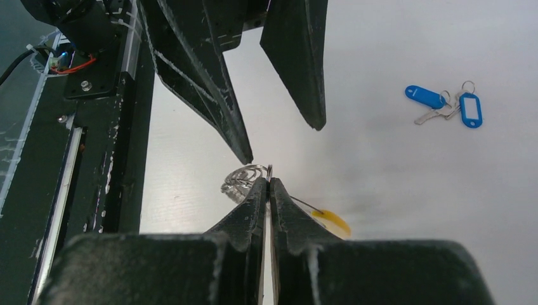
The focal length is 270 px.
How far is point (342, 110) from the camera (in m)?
0.340
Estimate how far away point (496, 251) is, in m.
0.259
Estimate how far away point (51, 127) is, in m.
0.351
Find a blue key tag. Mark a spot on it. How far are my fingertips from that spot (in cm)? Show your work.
Where the fingertips would meet: pixel (267, 184), depth ≈ 14.9 cm
Blue key tag: pixel (417, 93), depth ≈ 33.8 cm
Forward = object depth - fingertip depth = 33.8 - 14.9 = 18.9 cm
Right of the fingertips ≈ 18.4 cm
Down from the fingertips ≈ -9.0 cm
Distance = sqrt(forward^2 + right^2 + down^2) = sqrt(18.9^2 + 18.4^2 + (-9.0)^2) = 27.9 cm
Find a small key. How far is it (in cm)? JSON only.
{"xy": [445, 111], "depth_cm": 32.8}
